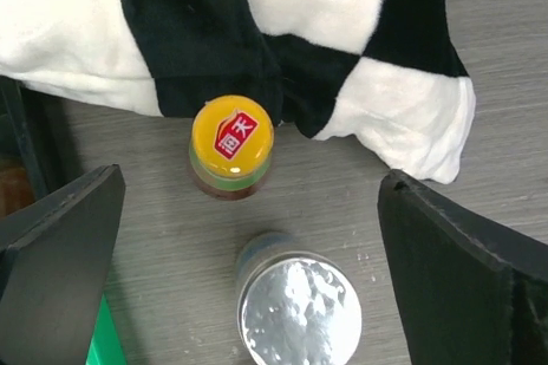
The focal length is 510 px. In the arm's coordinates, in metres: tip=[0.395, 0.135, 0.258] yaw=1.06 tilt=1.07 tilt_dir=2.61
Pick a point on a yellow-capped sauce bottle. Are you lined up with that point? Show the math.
Yellow-capped sauce bottle: pixel (232, 124)
Spot straight below the gripper: (239, 204)
Error right in the image ≈ -0.004 m
Error up in the image ≈ 0.026 m
Image right, in the arm's axes = (cos(yaw), sin(yaw)) = (cos(1.06), sin(1.06)) = (0.489, 0.872)
Image up, in the arm's axes = (-sin(yaw), cos(yaw)) = (-0.872, 0.489)
Move = error right × image right + error up × image up = -0.004 × (0.489, 0.872) + 0.026 × (-0.872, 0.489) = (-0.025, 0.009) m
Target = tip + move = (0.395, 0.135) + (-0.025, 0.009) = (0.370, 0.144) m
Distance to move = √((-0.025)² + 0.009²) = 0.027 m
Lined up (within 0.02 m)? 0.027 ≥ 0.02, so no
